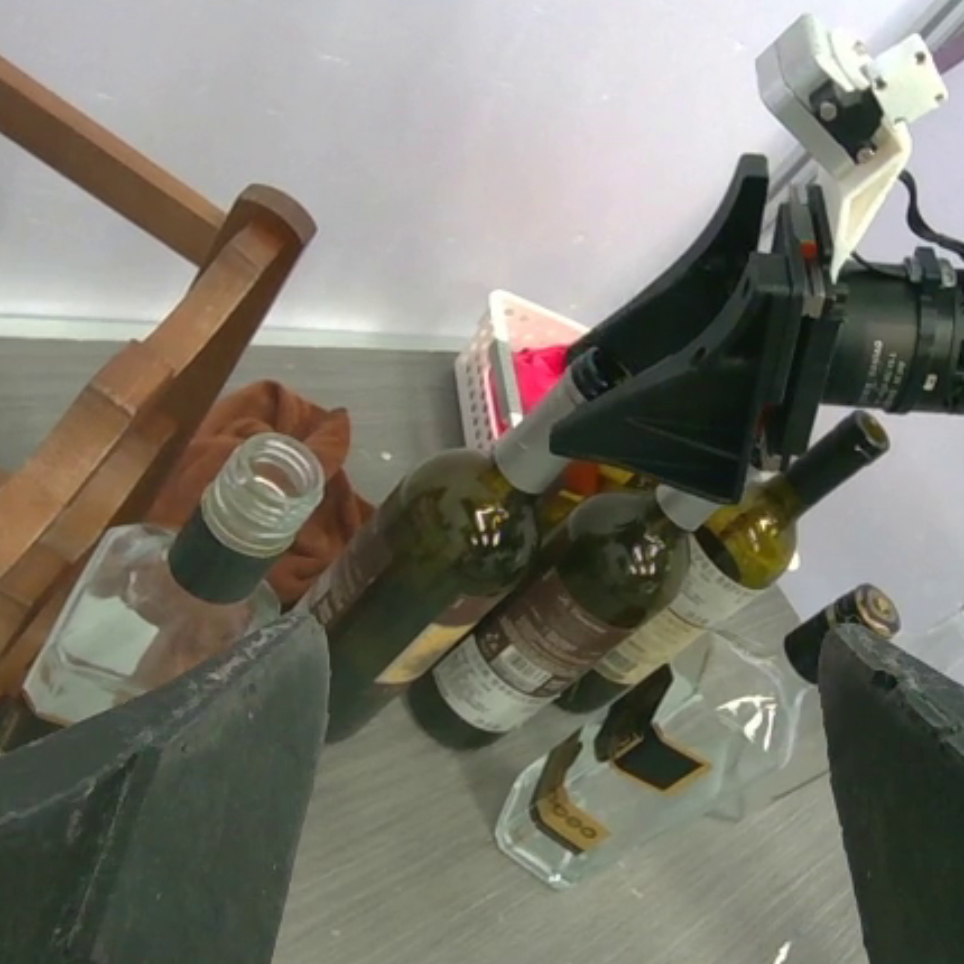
Question: If the camera were centred on the wine bottle located at (x=171, y=597) and should pan to centre the dark bottle located at (x=436, y=559), which pan direction would be an error, right or left?
Answer: Left

Question: If you traced a finger across the picture starting from its left side, would it hit the dark bottle located at (x=436, y=559) after the wine bottle located at (x=171, y=597)?
Answer: Yes

